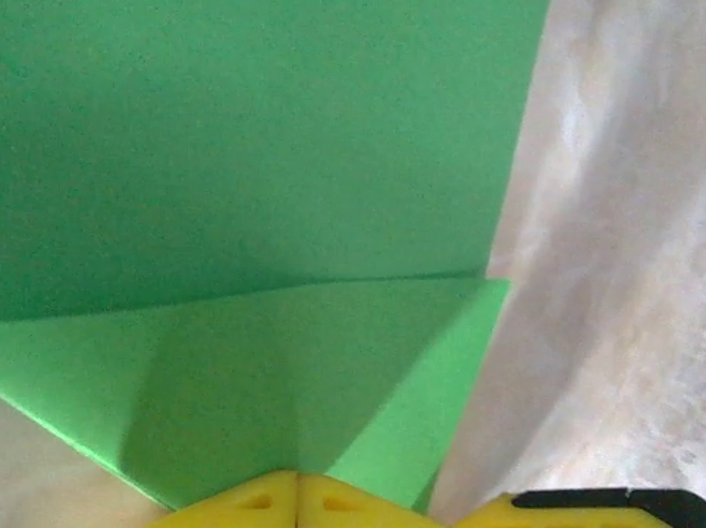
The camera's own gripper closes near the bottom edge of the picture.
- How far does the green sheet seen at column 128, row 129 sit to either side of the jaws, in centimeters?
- Left: 1.8 cm
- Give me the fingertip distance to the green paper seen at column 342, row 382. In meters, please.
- Approx. 0.021 m
